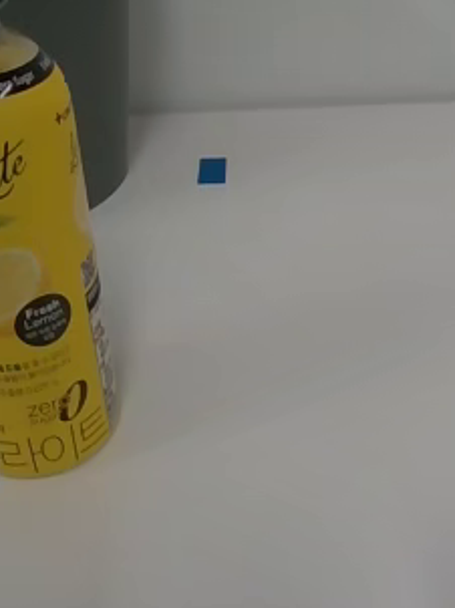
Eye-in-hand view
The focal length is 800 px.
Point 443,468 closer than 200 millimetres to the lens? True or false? false
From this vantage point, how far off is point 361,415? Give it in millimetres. 349 millimetres
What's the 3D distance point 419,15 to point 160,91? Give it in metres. 0.210 metres
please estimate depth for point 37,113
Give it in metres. 0.247 metres
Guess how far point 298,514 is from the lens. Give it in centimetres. 31.0 centimetres
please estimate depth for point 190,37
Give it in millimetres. 589 millimetres
